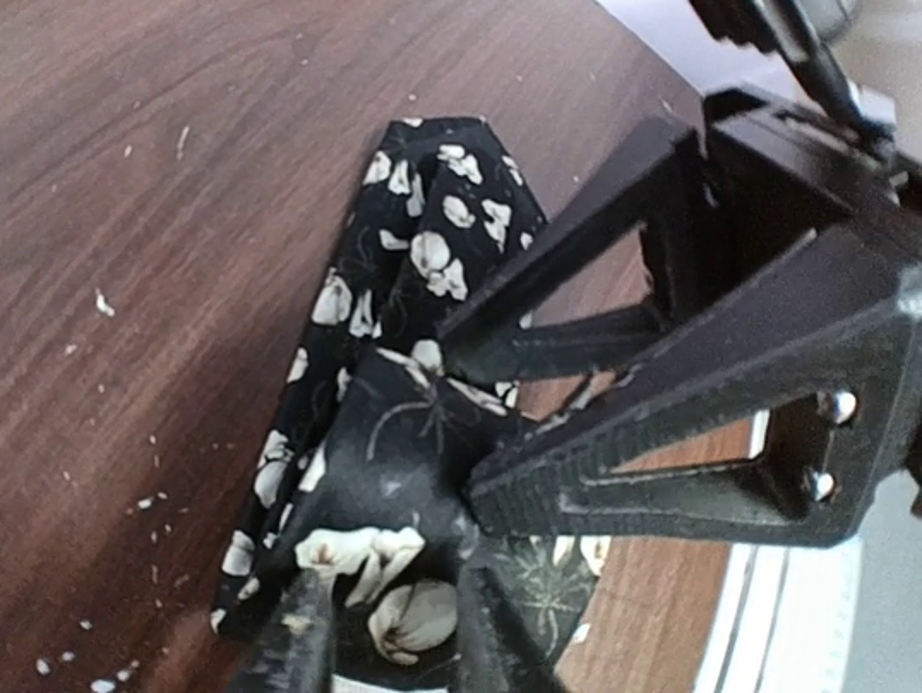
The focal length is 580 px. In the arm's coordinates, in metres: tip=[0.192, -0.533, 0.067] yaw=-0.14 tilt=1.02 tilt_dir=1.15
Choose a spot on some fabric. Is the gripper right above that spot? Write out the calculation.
Fabric: pixel (376, 436)
Spot straight below the gripper: (394, 592)
Gap right in the picture ≈ -0.007 m
Gap up in the picture ≈ 0.026 m
Picture right, in the arm's axes = (cos(yaw), sin(yaw)) = (cos(-0.14), sin(-0.14)) = (0.990, -0.140)
Picture up, in the arm's axes = (-sin(yaw), cos(yaw)) = (0.140, 0.990)
Move = gap right * picture right + gap up * picture up = -0.007 * (0.990, -0.140) + 0.026 * (0.140, 0.990) = (-0.003, 0.027) m
Target = tip + move = (0.192, -0.533) + (-0.003, 0.027) = (0.189, -0.506) m
Length of the move = sqrt((-0.003)^2 + 0.027^2) = 0.027 m
Lined up (within 0.02 m)? 0.027 >= 0.02, so no
